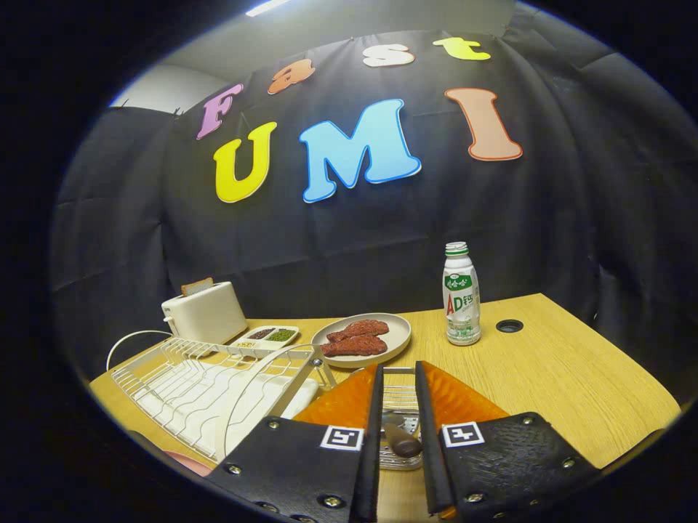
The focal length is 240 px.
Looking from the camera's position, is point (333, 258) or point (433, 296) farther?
point (333, 258)

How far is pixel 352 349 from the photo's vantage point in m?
0.40

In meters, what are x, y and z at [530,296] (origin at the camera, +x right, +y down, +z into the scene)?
(0.446, 0.097, 0.462)

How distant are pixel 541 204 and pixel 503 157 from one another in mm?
175

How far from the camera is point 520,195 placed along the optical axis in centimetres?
46.5

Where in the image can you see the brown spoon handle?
[400,439]

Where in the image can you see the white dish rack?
[208,381]

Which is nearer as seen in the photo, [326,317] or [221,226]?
[326,317]

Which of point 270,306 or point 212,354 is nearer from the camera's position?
point 212,354

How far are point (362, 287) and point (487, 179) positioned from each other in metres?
0.46

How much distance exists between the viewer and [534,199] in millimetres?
454

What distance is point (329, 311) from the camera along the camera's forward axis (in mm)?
659

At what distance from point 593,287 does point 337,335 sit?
2.483 feet

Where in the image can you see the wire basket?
(400, 396)

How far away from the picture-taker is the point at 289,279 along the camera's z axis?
2.262ft

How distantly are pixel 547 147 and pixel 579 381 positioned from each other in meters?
0.67

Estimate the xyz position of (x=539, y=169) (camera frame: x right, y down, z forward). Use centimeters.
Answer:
(48.5, -29.6, 43.5)

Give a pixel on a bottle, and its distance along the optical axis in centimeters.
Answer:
(462, 294), 33.2 centimeters

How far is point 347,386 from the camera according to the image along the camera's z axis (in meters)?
0.11

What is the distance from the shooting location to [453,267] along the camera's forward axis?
13.37 inches

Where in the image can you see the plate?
[398, 336]

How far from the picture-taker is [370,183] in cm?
58.1
